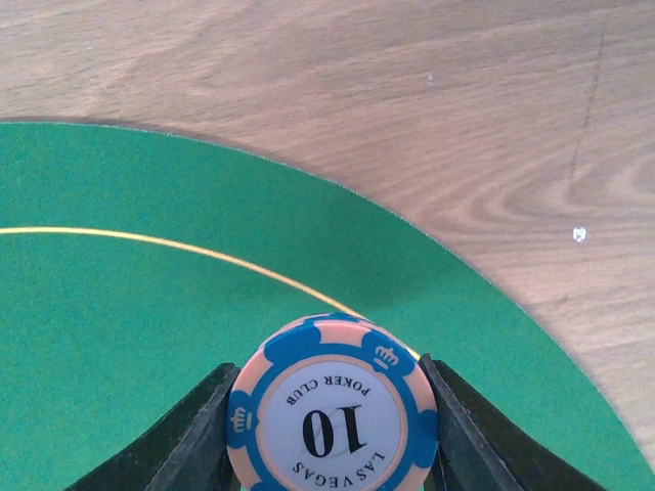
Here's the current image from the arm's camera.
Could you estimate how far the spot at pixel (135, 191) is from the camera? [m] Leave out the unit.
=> 0.133
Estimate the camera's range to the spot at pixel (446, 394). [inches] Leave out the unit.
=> 2.9
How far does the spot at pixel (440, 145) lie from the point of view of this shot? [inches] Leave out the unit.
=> 5.4
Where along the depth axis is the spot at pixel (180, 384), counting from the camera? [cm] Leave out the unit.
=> 13.6
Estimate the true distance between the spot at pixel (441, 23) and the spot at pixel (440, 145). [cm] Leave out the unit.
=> 4.1
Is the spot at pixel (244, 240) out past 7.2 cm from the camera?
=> yes
